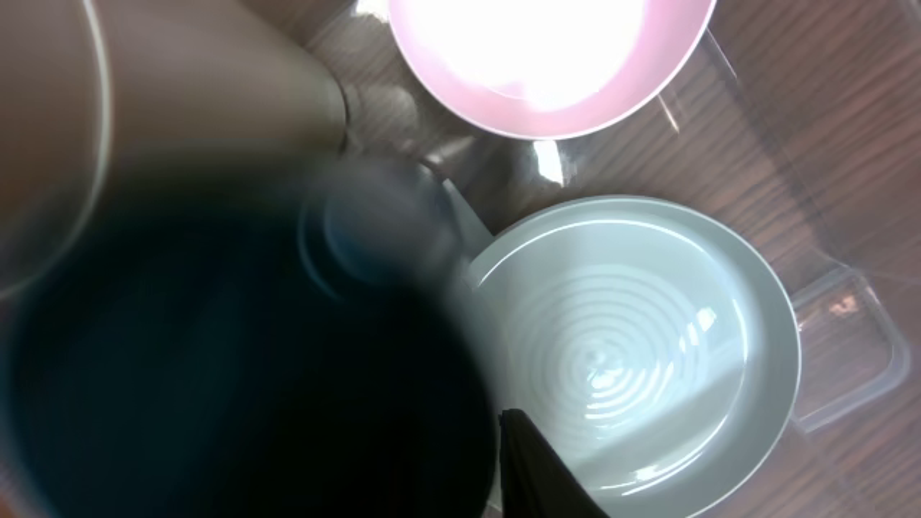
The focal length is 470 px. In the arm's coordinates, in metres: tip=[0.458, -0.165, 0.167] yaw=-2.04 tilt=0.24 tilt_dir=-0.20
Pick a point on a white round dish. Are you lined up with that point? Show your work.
White round dish: pixel (643, 359)
Where the gripper would land: (479, 266)
Offset right in the image ≈ 0.091 m
Offset up in the image ≈ -0.053 m
Image right, in the arm's axes = (cos(yaw), sin(yaw)) = (cos(-2.04), sin(-2.04)) = (-0.452, -0.892)
Image up, in the arm's axes = (-sin(yaw), cos(yaw)) = (0.892, -0.452)
Move = offset right × image right + offset up × image up = 0.091 × (-0.452, -0.892) + (-0.053) × (0.892, -0.452) = (-0.088, -0.057) m
New position = tip + move = (0.458, -0.165) + (-0.088, -0.057) = (0.370, -0.222) m
Distance to move = √((-0.088)² + (-0.057)²) = 0.105 m
Lined up (within 0.02 m)? 0.105 ≥ 0.02, so no
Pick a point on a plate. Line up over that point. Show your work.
Plate: pixel (491, 72)
Where the gripper would land: (479, 266)
Offset right in the image ≈ 0.004 m
Offset up in the image ≈ 0.089 m
Image right, in the arm's axes = (cos(yaw), sin(yaw)) = (cos(-2.04), sin(-2.04)) = (-0.452, -0.892)
Image up, in the arm's axes = (-sin(yaw), cos(yaw)) = (0.892, -0.452)
Move = offset right × image right + offset up × image up = 0.004 × (-0.452, -0.892) + 0.089 × (0.892, -0.452) = (0.078, -0.044) m
New position = tip + move = (0.458, -0.165) + (0.078, -0.044) = (0.536, -0.209) m
Distance to move = √(0.078² + (-0.044)²) = 0.090 m
Lined up before moving (within 0.02 m)? 0.090 ≥ 0.02, so no
